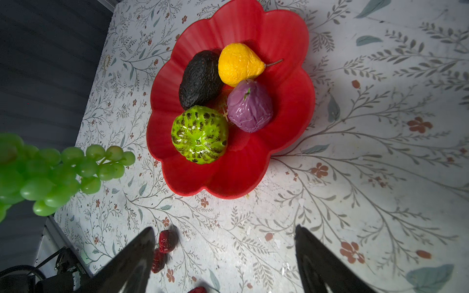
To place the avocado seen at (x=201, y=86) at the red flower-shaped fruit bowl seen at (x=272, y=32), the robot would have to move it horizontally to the right in the image.
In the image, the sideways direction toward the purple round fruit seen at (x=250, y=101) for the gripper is right.
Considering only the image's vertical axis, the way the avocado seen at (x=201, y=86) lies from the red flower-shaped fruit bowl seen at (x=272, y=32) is down.
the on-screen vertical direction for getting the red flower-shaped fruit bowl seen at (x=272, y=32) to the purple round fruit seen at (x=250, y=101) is down
